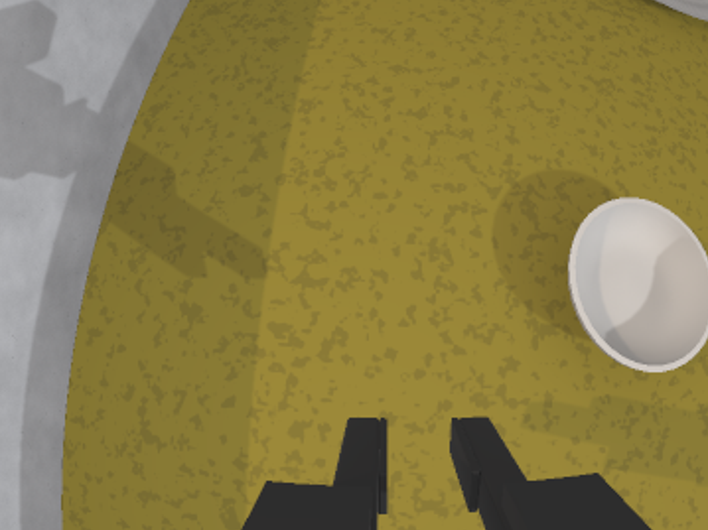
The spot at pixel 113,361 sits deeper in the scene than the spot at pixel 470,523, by 33 mm.
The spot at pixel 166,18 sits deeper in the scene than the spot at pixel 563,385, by 241 mm.
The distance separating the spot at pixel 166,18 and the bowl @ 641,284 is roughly 521 mm.
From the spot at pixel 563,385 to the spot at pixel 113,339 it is 221 mm.
